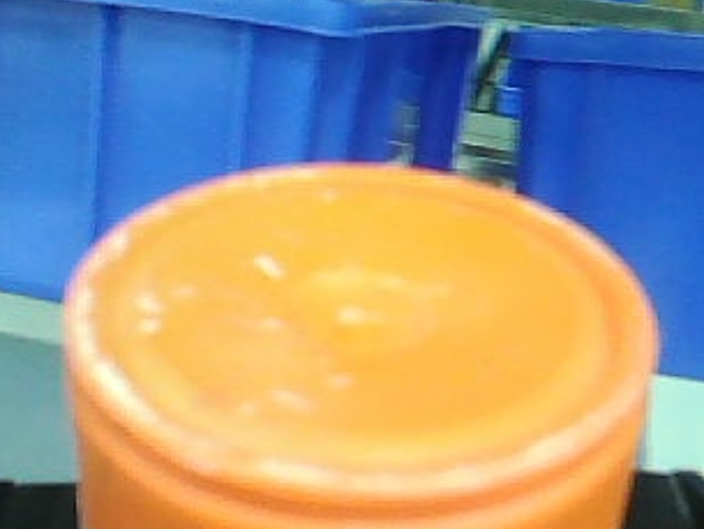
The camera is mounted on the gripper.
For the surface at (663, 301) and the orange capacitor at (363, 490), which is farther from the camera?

surface at (663, 301)

